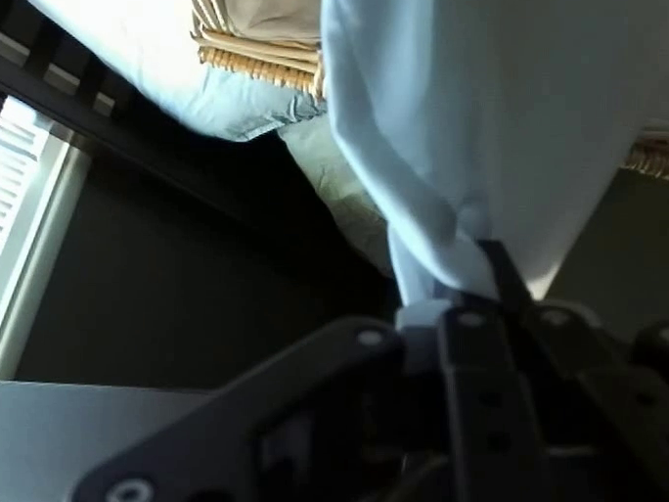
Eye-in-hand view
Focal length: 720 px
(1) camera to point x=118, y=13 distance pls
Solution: 111.9 cm
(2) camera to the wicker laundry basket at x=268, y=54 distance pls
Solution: 46.6 cm
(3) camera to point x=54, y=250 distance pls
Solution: 142.1 cm
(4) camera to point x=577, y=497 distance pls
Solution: 9.0 cm
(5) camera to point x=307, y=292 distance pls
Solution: 176.1 cm
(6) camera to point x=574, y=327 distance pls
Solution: 12.6 cm
